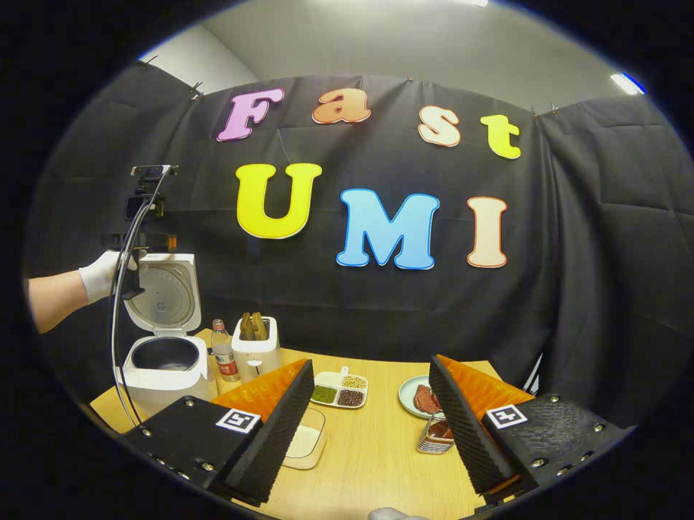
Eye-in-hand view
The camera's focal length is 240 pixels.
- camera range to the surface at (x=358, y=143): 75.2 cm.
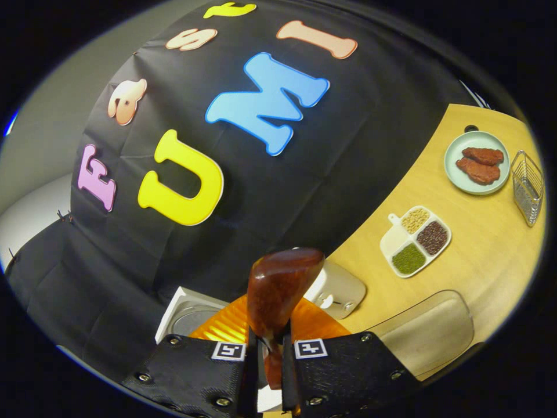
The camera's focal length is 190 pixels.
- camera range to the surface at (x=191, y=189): 56.7 cm.
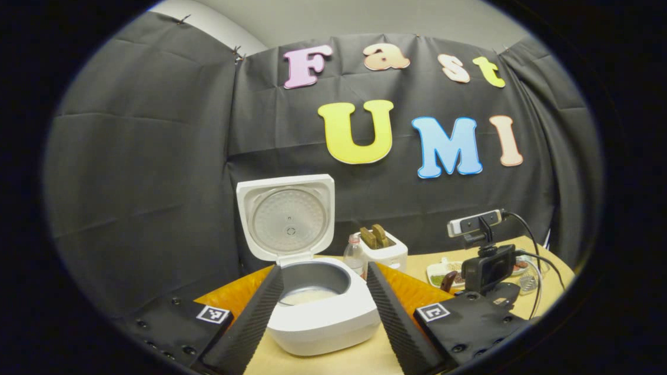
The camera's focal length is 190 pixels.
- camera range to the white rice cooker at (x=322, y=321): 24.7 cm.
